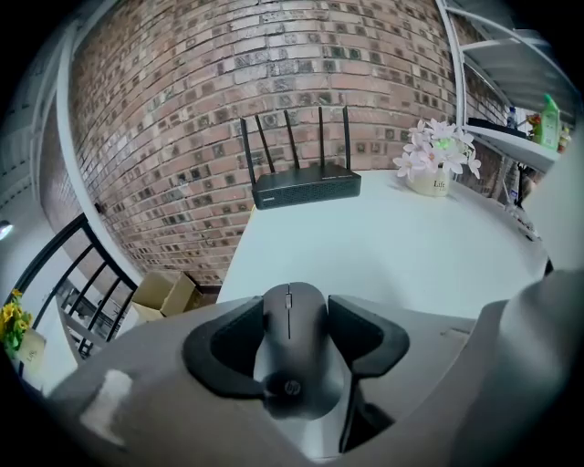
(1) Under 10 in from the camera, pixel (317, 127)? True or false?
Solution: False
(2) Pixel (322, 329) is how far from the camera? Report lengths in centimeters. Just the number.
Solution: 8.7
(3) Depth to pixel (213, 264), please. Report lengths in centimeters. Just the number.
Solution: 77.6
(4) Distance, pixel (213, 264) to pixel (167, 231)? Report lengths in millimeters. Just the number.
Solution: 344
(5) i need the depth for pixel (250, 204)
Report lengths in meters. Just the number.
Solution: 0.565
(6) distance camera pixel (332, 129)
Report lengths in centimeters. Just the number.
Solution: 41.1
